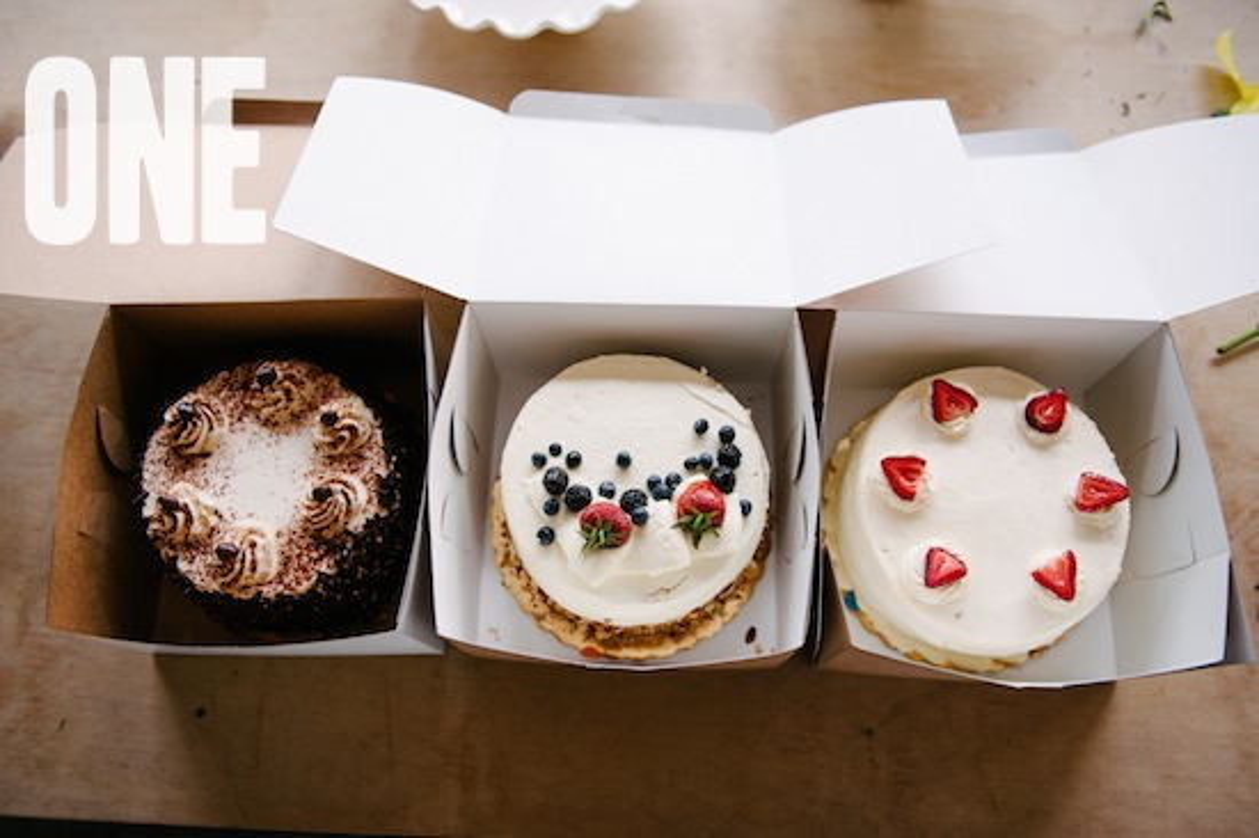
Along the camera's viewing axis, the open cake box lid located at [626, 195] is 77 centimeters out.
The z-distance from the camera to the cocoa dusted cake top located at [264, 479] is 76 centimeters.
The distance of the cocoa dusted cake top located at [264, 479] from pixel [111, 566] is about 10 centimeters.
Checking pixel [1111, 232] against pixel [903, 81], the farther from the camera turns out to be pixel [903, 81].
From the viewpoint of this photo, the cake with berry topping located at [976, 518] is 77 centimeters away.
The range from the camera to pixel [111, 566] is 76 centimeters.
